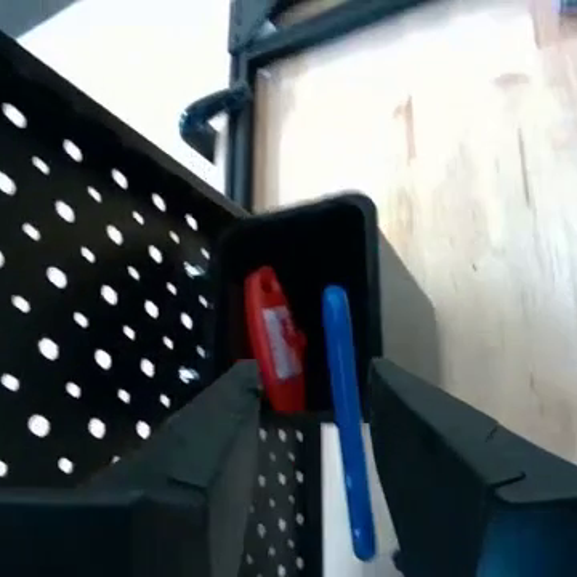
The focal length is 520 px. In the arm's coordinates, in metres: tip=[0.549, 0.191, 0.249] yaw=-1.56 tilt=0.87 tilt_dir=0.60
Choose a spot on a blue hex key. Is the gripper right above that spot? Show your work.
Blue hex key: pixel (342, 425)
Spot straight below the gripper: (522, 441)
Gap right in the picture ≈ -0.029 m
Gap up in the picture ≈ -0.002 m
Picture right, in the arm's axes = (cos(yaw), sin(yaw)) = (cos(-1.56), sin(-1.56)) = (0.011, -1.000)
Picture up, in the arm's axes = (-sin(yaw), cos(yaw)) = (1.000, 0.011)
Move = gap right × picture right + gap up × picture up = -0.029 × (0.011, -1.000) + (-0.002) × (1.000, 0.011) = (-0.002, 0.029) m
New position = tip + move = (0.549, 0.191) + (-0.002, 0.029) = (0.547, 0.220) m
Distance to move = √((-0.002)² + 0.029²) = 0.029 m
Lined up (within 0.02 m)? 0.029 ≥ 0.02, so no
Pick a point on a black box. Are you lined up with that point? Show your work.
Black box: pixel (308, 263)
Spot straight below the gripper: (522, 441)
Gap right in the picture ≈ -0.059 m
Gap up in the picture ≈ 0.077 m
Picture right, in the arm's axes = (cos(yaw), sin(yaw)) = (cos(-1.56), sin(-1.56)) = (0.011, -1.000)
Picture up, in the arm's axes = (-sin(yaw), cos(yaw)) = (1.000, 0.011)
Move = gap right × picture right + gap up × picture up = -0.059 × (0.011, -1.000) + 0.077 × (1.000, 0.011) = (0.076, 0.060) m
New position = tip + move = (0.549, 0.191) + (0.076, 0.060) = (0.625, 0.251) m
Distance to move = √(0.076² + 0.060²) = 0.097 m
Lined up (within 0.02 m)? 0.097 ≥ 0.02, so no
